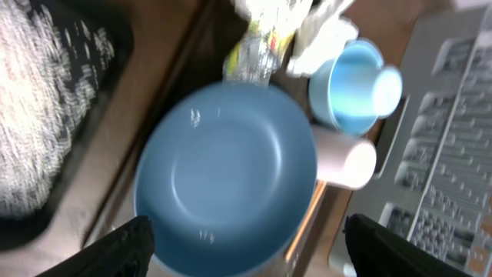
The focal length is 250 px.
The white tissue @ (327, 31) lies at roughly 27 centimetres from the camera.
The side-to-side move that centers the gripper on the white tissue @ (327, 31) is 9 centimetres right.
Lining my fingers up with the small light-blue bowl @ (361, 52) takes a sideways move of 15 centimetres right.
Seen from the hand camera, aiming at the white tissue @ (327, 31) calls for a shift up.
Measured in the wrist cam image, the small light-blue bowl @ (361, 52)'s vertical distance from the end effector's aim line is 3 centimetres up.
